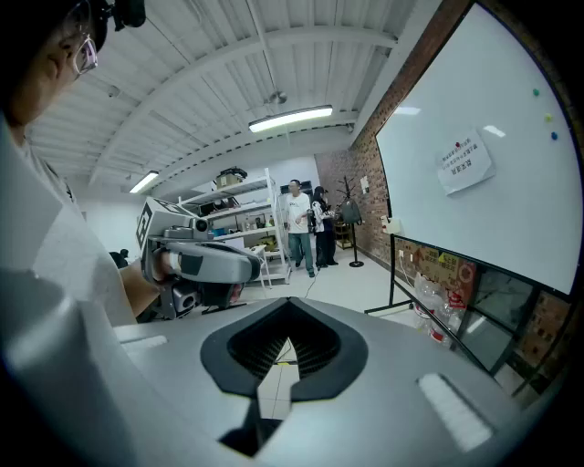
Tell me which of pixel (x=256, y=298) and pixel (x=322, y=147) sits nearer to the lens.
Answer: pixel (x=256, y=298)
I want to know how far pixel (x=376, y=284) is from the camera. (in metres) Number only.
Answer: 1.76
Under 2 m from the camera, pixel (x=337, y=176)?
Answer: nope
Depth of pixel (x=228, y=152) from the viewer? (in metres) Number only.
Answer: 2.75
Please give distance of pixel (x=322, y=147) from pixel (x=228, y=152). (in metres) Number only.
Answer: 2.10
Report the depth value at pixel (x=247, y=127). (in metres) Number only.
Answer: 2.13
